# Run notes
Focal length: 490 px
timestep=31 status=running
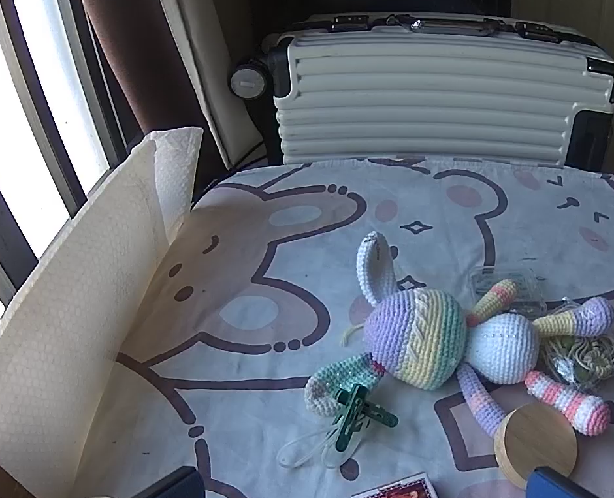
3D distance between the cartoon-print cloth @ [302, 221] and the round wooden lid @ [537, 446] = 38.8 centimeters
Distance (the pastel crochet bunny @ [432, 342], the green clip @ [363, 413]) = 8.1 centimeters
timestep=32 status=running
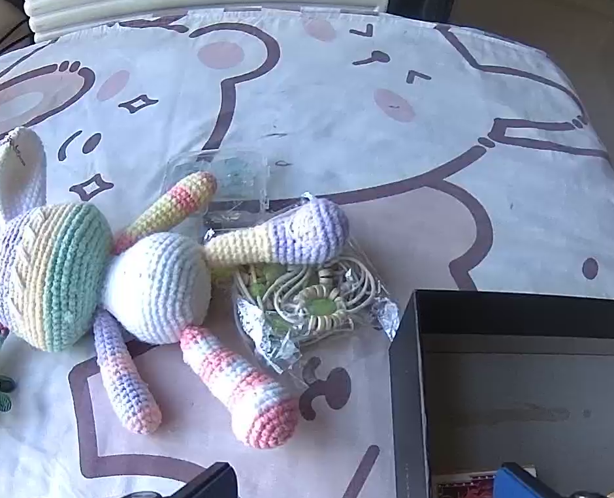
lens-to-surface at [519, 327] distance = 23.3 centimeters
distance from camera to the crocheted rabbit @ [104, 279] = 23.3 centimeters
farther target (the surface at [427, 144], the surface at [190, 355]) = the surface at [427, 144]
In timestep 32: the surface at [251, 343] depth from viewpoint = 23.8 centimeters
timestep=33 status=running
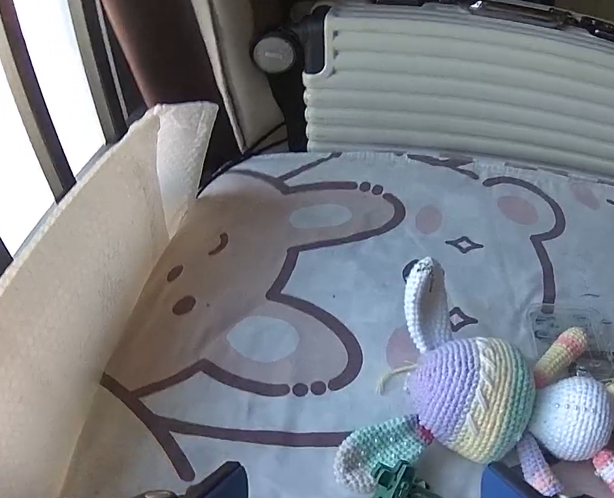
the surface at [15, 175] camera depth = 44.5 centimeters
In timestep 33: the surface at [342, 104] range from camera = 56.4 centimeters
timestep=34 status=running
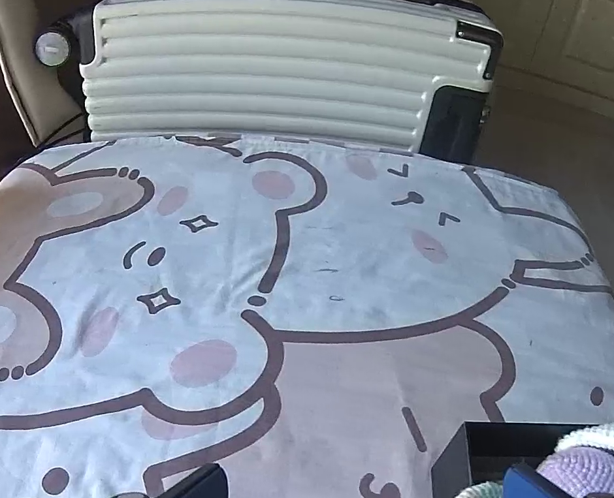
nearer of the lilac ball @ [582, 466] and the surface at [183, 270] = the lilac ball @ [582, 466]
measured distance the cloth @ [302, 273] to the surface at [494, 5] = 113.6 centimeters
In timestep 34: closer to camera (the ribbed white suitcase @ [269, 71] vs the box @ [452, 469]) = the box
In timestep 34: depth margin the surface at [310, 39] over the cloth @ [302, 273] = 8.5 centimeters
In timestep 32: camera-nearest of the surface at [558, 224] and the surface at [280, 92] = the surface at [558, 224]
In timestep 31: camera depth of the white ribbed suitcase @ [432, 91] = 75.2 centimeters
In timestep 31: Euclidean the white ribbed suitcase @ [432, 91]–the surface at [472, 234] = 32.8 centimeters
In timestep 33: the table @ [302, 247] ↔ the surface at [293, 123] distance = 25.2 centimeters
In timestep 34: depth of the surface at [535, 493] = 9.6 centimeters
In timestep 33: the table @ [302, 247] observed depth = 48.1 centimeters
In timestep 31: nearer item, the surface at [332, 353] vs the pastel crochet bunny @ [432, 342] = the pastel crochet bunny @ [432, 342]
